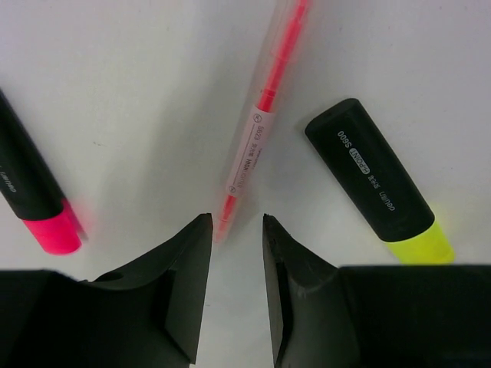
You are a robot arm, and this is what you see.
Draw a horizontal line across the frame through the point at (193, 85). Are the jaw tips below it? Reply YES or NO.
YES.
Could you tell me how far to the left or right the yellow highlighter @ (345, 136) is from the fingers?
Roughly 4.5 cm to the right.
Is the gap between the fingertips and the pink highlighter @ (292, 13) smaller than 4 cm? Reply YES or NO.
NO
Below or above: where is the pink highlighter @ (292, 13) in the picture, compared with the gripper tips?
The pink highlighter @ (292, 13) appears above the gripper tips in the picture.
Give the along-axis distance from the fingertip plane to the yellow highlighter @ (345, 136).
Looks like 0.8 cm.
